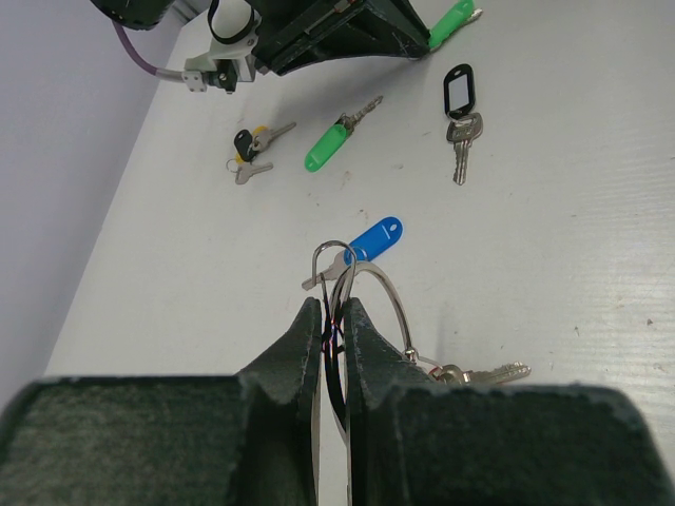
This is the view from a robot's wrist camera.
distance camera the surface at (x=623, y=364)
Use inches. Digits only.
7.2
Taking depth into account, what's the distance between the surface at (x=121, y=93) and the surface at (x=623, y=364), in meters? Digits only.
0.772
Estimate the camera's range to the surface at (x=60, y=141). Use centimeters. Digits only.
61.1
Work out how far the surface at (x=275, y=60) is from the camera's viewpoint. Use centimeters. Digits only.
31.2
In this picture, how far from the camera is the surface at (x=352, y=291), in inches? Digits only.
11.4
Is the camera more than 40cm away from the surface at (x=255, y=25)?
no
